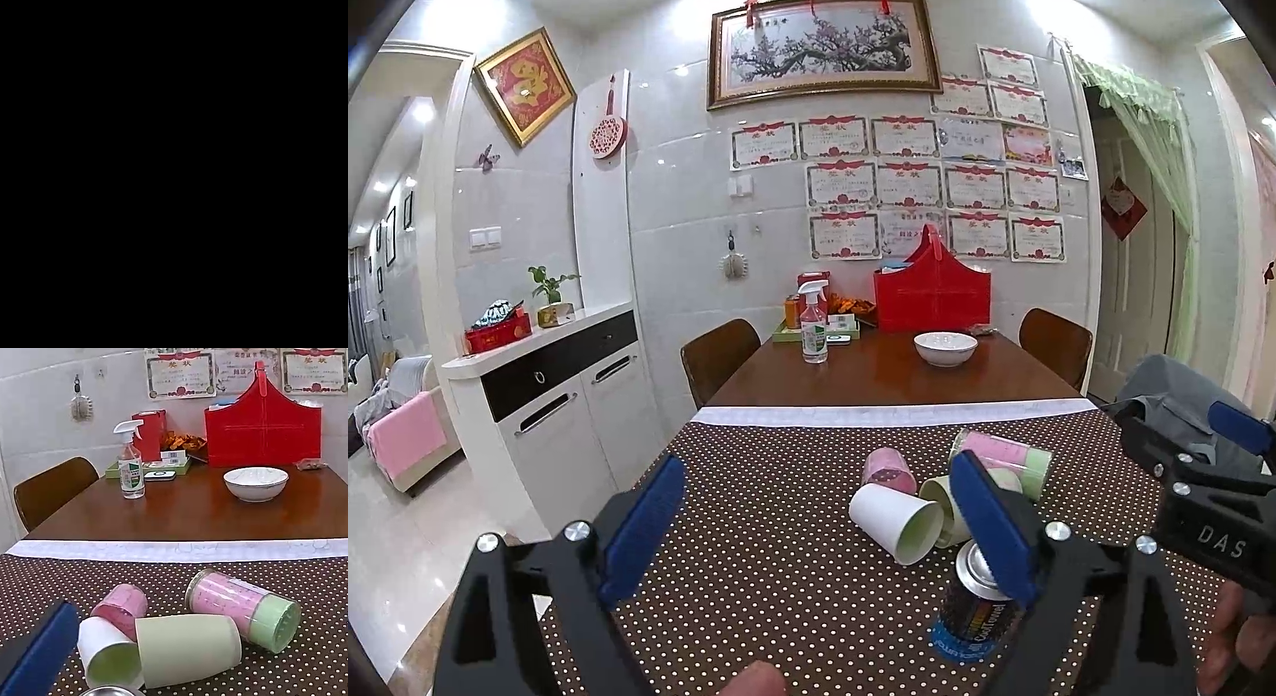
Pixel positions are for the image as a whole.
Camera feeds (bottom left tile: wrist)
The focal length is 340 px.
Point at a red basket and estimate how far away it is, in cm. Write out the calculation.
Position in the image: (263, 429)
Opposite edges: (204, 415), (321, 412)
Size in pixels = √((321 − 204)² + (415 − 412)²) = 117 px
Actual size ≈ 42.2 cm
Depth = focal length × actual size / size in pixels = 340 × 42.2 / 117 = 122.6 cm
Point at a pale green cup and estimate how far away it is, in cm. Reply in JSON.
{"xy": [188, 649], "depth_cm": 32.3}
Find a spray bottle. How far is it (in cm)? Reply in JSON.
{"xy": [130, 464], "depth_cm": 93.1}
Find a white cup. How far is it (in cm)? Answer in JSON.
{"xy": [109, 654], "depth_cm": 31.8}
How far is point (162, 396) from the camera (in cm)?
136.1
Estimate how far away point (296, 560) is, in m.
0.58
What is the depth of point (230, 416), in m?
1.18
